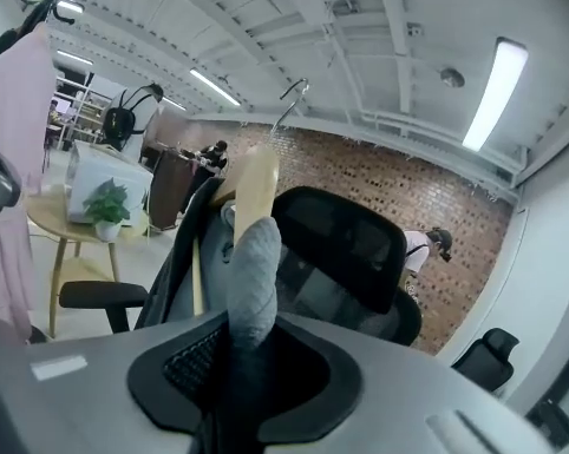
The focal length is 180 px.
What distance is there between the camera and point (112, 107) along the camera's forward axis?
829 millimetres

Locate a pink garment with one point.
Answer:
[25, 109]

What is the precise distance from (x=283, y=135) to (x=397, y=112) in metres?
1.985

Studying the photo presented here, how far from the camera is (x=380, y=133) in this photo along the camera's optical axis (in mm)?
2249

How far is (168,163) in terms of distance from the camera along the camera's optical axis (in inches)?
62.90

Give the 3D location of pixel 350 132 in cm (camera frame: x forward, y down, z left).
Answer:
(254.0, -143.3, -104.0)

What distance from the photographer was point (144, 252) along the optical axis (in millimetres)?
1544

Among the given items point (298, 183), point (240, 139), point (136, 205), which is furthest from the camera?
point (240, 139)

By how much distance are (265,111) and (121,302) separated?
4296 millimetres

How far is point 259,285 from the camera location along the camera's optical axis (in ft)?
0.275

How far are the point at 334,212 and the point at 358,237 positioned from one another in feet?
0.248

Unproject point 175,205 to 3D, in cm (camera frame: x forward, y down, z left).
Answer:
(195.2, -27.1, 135.4)

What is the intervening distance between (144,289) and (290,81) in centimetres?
326.0

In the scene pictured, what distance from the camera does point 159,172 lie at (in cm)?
161.4

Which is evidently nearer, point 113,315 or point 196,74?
point 113,315

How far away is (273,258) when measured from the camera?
95mm

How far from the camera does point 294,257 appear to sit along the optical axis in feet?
1.440

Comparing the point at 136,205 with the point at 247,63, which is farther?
the point at 247,63
